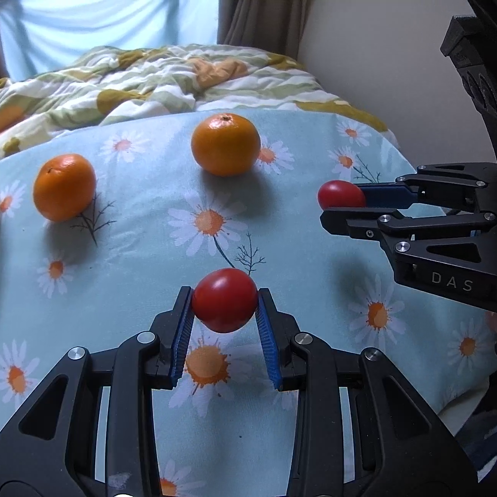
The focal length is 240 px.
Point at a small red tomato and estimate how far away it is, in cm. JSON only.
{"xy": [223, 301], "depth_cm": 10.3}
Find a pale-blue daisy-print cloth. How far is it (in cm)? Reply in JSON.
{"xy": [90, 280], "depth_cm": 14.8}
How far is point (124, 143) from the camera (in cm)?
22.0
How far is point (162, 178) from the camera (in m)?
0.198
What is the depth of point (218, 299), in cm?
10.4
